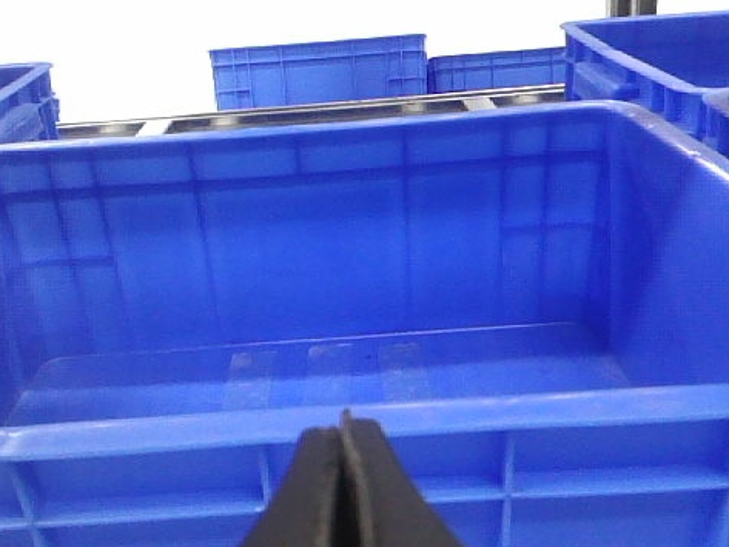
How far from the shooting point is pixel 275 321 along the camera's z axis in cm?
54.3

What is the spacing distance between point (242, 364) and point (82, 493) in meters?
0.31

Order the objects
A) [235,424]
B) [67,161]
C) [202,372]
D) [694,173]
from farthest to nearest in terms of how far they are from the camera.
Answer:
[202,372]
[67,161]
[694,173]
[235,424]

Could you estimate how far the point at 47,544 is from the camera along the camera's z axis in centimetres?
22.0

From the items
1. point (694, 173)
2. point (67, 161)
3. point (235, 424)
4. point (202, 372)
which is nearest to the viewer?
point (235, 424)

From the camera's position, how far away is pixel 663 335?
0.44m

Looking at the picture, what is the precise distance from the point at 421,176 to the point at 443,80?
1430mm

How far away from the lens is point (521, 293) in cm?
54.6

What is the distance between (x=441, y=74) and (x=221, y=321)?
145.1 cm

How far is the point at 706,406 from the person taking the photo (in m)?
0.21

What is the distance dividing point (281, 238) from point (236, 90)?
3.499 feet

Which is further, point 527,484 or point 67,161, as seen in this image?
point 67,161

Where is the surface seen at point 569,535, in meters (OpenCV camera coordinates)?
(0.061, 0.078, 0.232)

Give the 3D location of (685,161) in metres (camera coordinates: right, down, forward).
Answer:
(0.164, -0.058, 0.401)

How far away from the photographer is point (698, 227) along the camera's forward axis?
1.280 ft

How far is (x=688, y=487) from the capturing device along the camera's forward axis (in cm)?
22.1

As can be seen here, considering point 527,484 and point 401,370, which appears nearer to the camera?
point 527,484

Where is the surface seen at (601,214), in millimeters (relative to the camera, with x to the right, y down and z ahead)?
(157, -39, 515)

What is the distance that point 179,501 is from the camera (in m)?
0.21

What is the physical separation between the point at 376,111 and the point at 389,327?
68.2 cm

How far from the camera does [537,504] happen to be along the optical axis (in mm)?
226

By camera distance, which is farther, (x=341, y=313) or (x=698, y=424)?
(x=341, y=313)

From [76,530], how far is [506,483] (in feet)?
0.41
